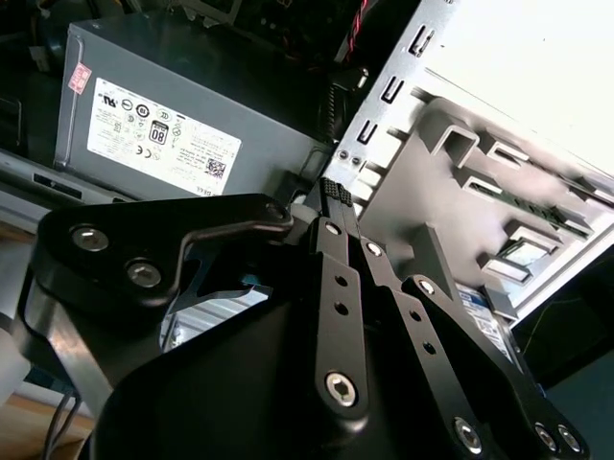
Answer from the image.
front-most of pixel (x=373, y=258), pixel (x=167, y=97):
Pixel (x=373, y=258)
pixel (x=167, y=97) to pixel (x=529, y=57) straight line:
0.293 metres
distance camera to pixel (x=342, y=225):
0.133 metres
